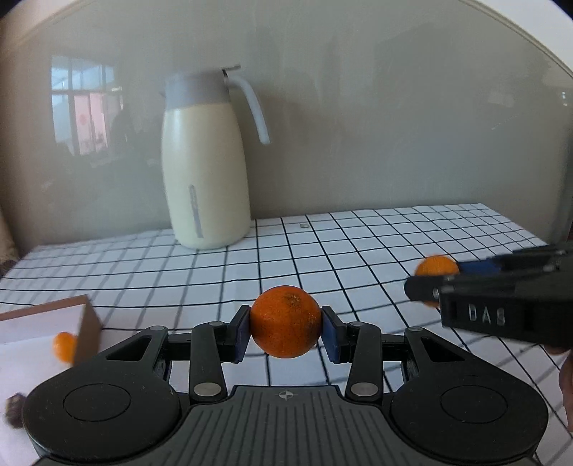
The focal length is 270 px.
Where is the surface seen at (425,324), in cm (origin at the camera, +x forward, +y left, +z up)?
(24.2, -14.5, -7.9)

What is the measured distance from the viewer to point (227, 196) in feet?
1.250

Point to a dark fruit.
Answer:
(14, 410)

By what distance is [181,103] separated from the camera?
312mm

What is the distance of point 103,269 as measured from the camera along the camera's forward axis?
1.176ft

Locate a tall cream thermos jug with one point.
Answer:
(204, 161)

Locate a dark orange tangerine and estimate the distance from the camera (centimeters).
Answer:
[285, 322], 12.6 centimeters

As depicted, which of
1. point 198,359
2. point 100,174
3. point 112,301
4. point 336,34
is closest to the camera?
point 198,359

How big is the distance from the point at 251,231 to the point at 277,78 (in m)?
0.280

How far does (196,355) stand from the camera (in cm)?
7.7

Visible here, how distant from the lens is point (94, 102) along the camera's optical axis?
1.207ft

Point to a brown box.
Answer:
[88, 330]

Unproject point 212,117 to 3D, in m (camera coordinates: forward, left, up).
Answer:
(0.328, 0.100, 0.180)

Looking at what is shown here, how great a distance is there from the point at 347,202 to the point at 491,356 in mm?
403

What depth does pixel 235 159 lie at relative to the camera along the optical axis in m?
0.374

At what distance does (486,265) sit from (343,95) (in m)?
0.410

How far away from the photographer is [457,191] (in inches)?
21.55

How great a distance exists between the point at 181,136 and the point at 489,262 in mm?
377

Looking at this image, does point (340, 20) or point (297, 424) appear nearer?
point (297, 424)

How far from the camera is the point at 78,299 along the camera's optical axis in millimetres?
223

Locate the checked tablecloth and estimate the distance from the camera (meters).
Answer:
(322, 258), 0.369 meters

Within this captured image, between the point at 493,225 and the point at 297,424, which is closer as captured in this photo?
the point at 297,424
